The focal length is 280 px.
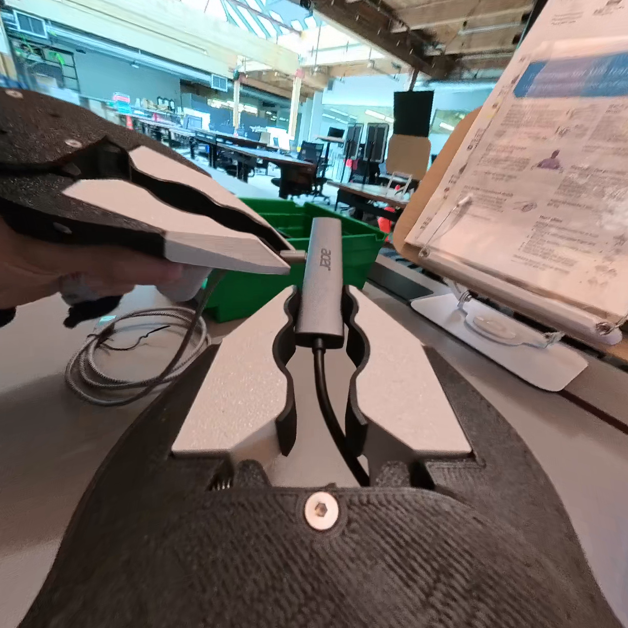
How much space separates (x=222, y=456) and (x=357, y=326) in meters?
0.060

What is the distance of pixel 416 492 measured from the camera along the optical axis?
0.052m

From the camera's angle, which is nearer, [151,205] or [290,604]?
[290,604]

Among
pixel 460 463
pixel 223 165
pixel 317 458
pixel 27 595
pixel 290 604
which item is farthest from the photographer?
pixel 223 165

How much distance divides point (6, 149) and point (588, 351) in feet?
3.122

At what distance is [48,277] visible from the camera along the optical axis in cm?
15.0

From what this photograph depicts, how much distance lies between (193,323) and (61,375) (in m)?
0.122

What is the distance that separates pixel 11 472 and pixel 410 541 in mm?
237

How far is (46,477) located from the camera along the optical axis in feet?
0.564

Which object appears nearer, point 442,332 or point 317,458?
point 317,458

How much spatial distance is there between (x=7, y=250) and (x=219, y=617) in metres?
0.167

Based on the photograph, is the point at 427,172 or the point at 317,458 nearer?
the point at 317,458

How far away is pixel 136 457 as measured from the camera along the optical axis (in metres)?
0.063

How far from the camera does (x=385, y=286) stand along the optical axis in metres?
0.526

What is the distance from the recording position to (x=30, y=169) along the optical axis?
11.8 centimetres

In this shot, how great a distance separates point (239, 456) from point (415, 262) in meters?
0.375

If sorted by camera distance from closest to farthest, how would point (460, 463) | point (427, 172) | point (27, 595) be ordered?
1. point (460, 463)
2. point (27, 595)
3. point (427, 172)

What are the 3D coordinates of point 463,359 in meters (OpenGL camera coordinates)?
(0.196, -0.057, -0.360)

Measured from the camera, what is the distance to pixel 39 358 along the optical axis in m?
0.247

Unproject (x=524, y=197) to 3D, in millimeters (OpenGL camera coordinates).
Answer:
(249, 138, -324)

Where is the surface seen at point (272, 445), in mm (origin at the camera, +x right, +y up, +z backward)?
(-10, -33, -72)

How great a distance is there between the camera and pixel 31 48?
4.892 m

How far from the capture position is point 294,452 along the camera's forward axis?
0.211 metres
